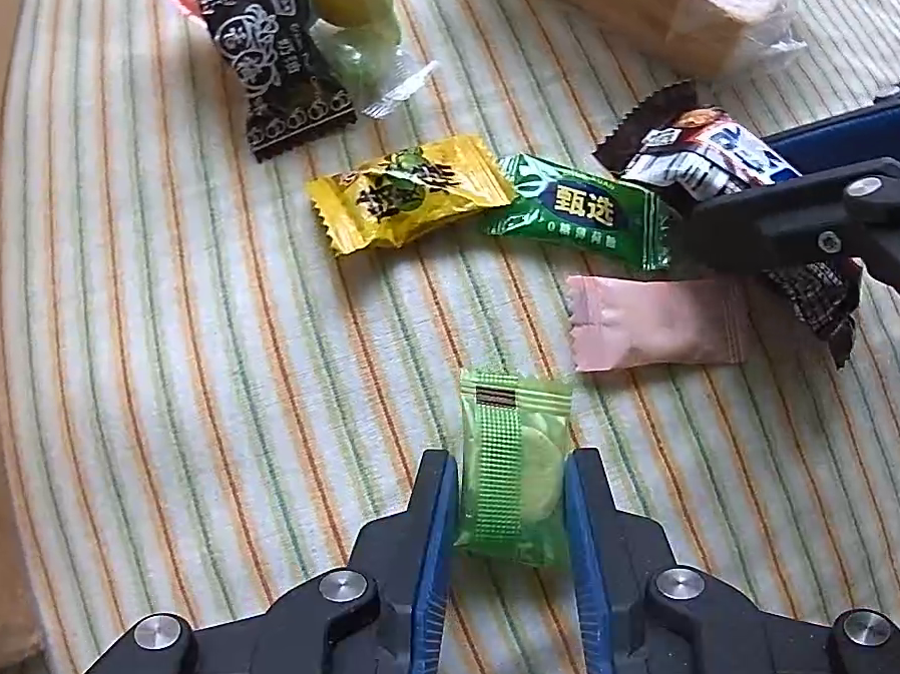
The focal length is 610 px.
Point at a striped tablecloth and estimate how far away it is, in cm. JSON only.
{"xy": [172, 346], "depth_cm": 13.2}
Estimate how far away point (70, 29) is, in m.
0.152
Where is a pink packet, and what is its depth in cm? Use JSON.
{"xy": [653, 320], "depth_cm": 15.7}
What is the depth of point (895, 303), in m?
0.180
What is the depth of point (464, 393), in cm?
11.9
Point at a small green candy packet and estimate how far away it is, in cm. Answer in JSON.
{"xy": [513, 436], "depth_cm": 11.8}
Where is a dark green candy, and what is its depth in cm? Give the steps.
Pixel: (588, 215)
Endpoints: (515, 196), (667, 235)
Size in pixels = √((667 − 515)² + (235 − 196)²) = 157 px
True size ≈ 4.2 cm
Distance = focal length × true size / size in pixels = 610 × 4.2 / 157 = 16.3 cm
